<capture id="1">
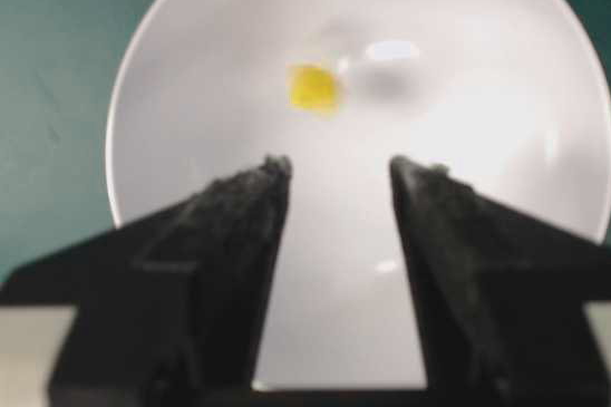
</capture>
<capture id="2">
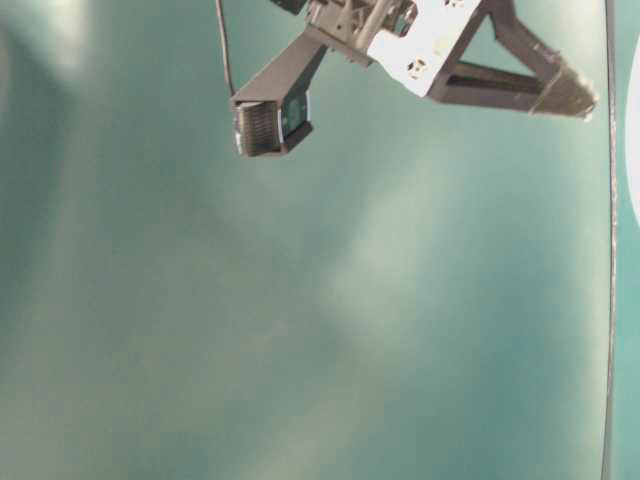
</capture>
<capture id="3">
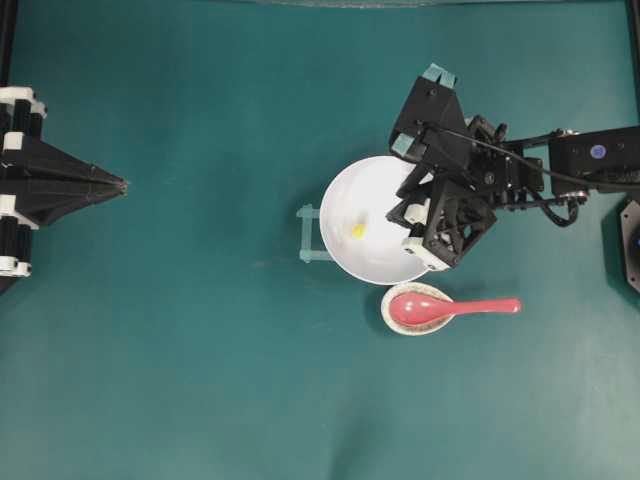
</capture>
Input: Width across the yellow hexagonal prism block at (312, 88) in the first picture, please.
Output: 0.018 metres.
